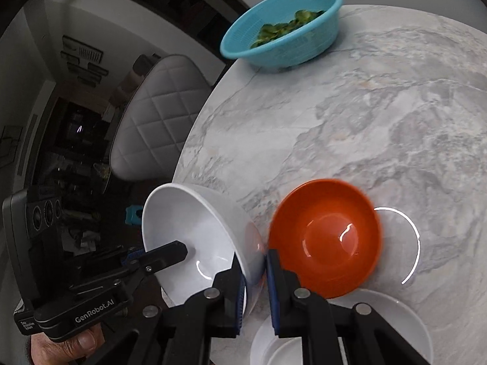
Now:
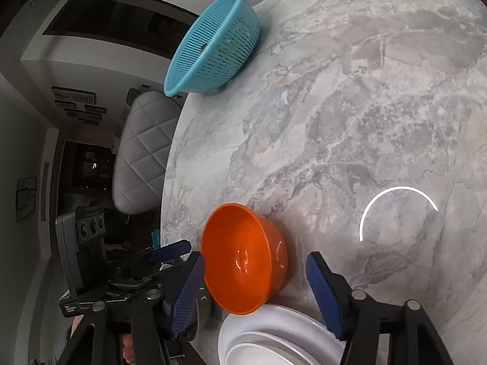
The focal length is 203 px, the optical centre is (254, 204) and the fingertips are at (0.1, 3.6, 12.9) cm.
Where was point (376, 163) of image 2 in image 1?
[443, 175]
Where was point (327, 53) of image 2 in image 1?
[407, 77]
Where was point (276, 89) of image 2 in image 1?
[357, 89]
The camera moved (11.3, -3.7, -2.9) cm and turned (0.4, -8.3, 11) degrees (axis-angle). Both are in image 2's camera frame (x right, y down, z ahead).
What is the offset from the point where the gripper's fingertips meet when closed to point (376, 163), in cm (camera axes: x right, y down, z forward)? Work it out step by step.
In image 1: (443, 175)
Lens distortion: too large to triangulate
Depth ≈ 14.4 cm
Right of the camera ≈ 10.1 cm
Down from the camera ≈ -3.4 cm
Offset = (right, down, depth) − fingertips = (10.1, -3.4, 14.4) − (0.1, 3.6, 12.9) = (10.0, -7.0, 1.5) cm
Between the fingers? no
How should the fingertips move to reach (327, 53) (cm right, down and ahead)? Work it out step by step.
In image 1: (407, 77)
Lens distortion: too large to triangulate
Depth ≈ 17.8 cm
Right of the camera ≈ 8.5 cm
Down from the camera ≈ -17.7 cm
Offset = (right, down, depth) − fingertips = (8.5, -17.7, 17.8) − (0.1, 3.6, 12.9) = (8.4, -21.3, 4.9) cm
Between the fingers? no
